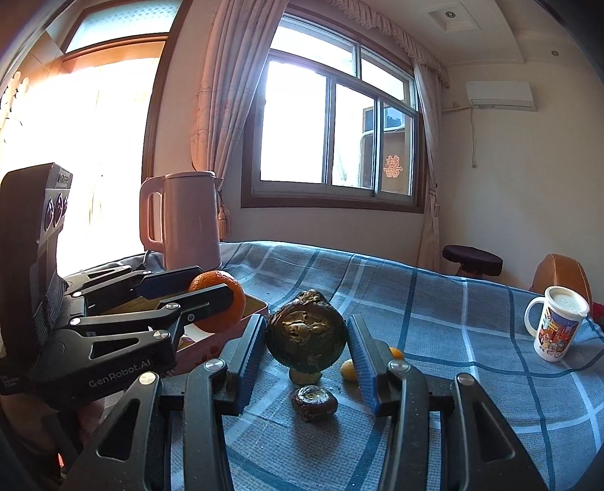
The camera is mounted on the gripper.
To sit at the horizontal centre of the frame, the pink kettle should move right.
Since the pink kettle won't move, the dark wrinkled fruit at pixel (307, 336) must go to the left in the image to meet it.
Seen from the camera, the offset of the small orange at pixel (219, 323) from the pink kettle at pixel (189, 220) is 178 mm to the right, 128 mm down and 282 mm back.
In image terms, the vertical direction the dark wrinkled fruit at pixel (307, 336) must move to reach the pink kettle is up.
